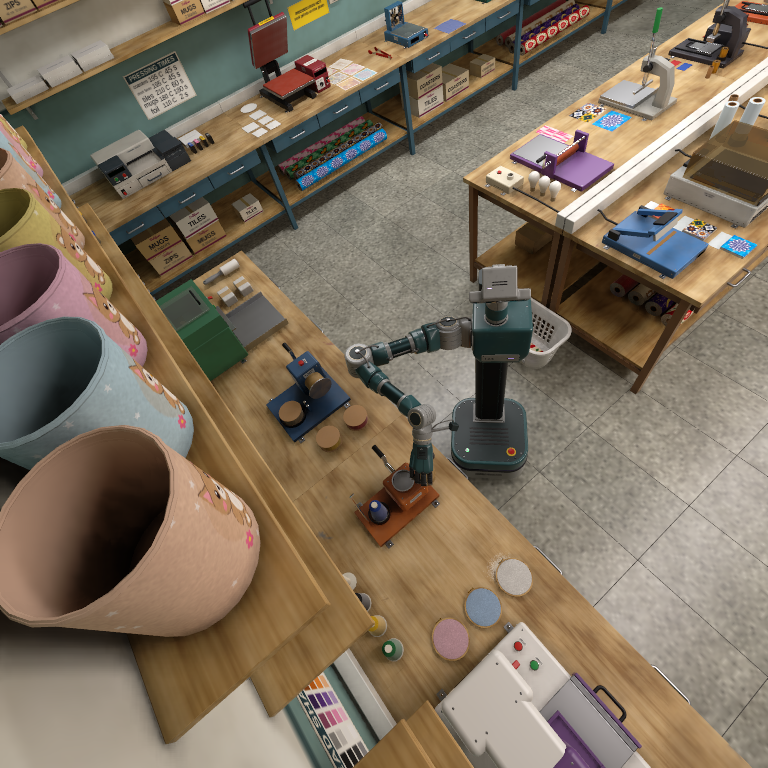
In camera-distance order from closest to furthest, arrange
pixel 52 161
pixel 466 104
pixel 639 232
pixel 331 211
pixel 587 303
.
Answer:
pixel 639 232
pixel 587 303
pixel 52 161
pixel 331 211
pixel 466 104

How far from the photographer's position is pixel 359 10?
3.813 meters

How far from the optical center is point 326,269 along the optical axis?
3.610 meters

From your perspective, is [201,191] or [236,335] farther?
[201,191]

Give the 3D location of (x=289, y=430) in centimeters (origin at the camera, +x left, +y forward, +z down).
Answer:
(39.9, 187.3, 19.6)

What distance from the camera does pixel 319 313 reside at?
3363 millimetres

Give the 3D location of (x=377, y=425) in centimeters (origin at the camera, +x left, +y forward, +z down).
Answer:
(2.7, 183.7, 17.2)

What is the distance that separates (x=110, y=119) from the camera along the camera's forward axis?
3219mm

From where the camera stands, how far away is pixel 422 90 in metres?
4.006

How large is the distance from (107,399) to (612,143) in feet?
9.654

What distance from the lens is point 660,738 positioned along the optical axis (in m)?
1.188

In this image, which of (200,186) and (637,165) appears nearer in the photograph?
(637,165)

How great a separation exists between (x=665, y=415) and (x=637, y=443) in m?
0.248

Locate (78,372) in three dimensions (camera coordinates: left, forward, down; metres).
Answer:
(0.490, 0.712, -0.018)

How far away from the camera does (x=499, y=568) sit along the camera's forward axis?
4.806 feet

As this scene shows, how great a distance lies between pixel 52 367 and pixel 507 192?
7.798 ft

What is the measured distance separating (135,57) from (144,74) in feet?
0.344

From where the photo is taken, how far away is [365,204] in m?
3.978

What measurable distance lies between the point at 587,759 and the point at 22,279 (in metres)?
1.669

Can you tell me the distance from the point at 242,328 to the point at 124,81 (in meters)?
2.343

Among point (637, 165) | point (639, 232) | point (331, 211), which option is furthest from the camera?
point (331, 211)

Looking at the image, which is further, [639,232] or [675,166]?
[675,166]

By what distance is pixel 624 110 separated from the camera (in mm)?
2679
